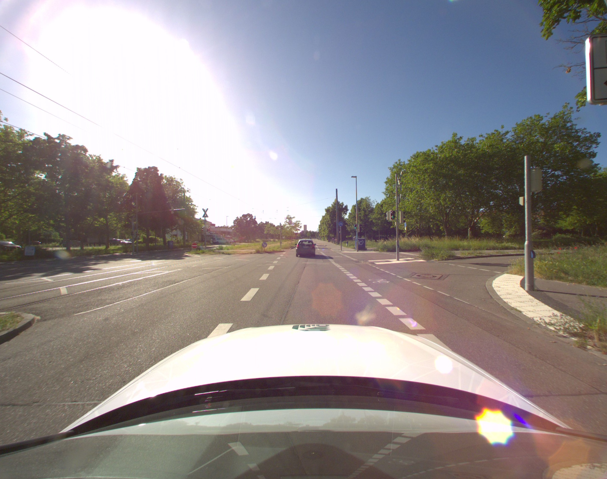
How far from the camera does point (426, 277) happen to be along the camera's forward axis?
8.55m

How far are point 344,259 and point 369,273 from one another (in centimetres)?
718

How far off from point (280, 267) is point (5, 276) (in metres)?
13.1

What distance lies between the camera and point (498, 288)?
6.21 meters

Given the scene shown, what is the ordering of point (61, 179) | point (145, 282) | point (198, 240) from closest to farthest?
point (145, 282) < point (61, 179) < point (198, 240)

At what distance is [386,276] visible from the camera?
900 centimetres

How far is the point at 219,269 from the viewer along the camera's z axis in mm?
11805

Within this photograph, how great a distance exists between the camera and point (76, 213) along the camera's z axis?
983 inches

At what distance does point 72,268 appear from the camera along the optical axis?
13.5 m

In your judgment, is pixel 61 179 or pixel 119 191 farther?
pixel 119 191

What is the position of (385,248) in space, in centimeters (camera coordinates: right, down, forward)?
(796, 106, 2329)

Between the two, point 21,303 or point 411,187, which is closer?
point 21,303

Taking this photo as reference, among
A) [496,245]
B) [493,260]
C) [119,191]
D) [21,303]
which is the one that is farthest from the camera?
[119,191]

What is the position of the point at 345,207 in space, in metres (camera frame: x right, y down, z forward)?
(9.15, -7.45, 55.88)

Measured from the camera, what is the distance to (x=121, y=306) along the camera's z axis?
5292 mm

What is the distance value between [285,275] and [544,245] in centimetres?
2904

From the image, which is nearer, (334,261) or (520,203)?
(520,203)

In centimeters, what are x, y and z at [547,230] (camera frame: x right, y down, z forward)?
(6326, -191, 5996)

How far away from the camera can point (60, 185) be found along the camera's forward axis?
26.2 meters

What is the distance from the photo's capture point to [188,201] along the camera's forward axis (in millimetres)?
50689

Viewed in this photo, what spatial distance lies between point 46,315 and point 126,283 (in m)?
3.83

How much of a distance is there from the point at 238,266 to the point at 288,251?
48.1 feet

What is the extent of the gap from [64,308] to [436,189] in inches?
1400
